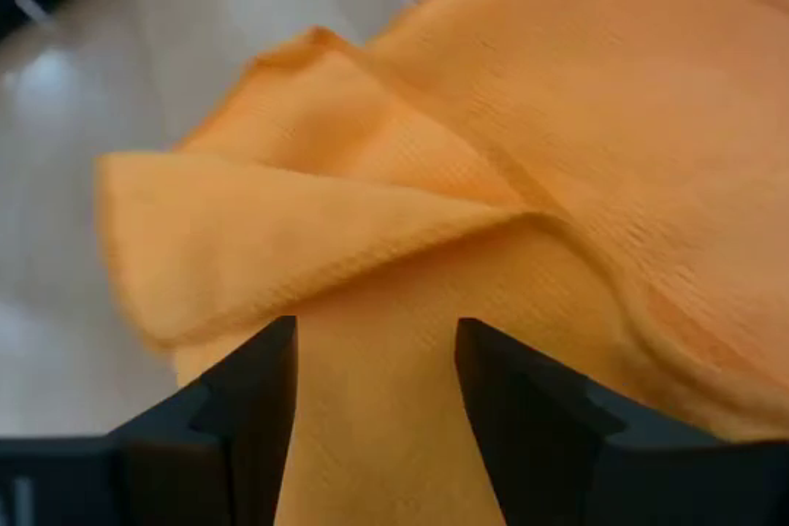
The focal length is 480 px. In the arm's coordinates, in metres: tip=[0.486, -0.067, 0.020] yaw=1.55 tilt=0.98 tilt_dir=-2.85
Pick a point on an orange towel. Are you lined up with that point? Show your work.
Orange towel: pixel (525, 168)
Going straight down, the gripper lands at: (400, 363)
Gap right in the image ~ 0.039 m
Gap up in the image ~ 0.052 m
Image right, in the arm's axes = (cos(yaw), sin(yaw)) = (cos(1.55), sin(1.55)) = (0.021, 1.000)
Image up, in the arm's axes = (-sin(yaw), cos(yaw)) = (-1.000, 0.021)
Move = gap right * image right + gap up * image up = 0.039 * (0.021, 1.000) + 0.052 * (-1.000, 0.021) = (-0.051, 0.040) m
New position = tip + move = (0.486, -0.067) + (-0.051, 0.040) = (0.435, -0.027) m
Distance to move = sqrt((-0.051)**2 + 0.040**2) = 0.065 m
Lined up (within 0.02 m)? 0.065 >= 0.02, so no
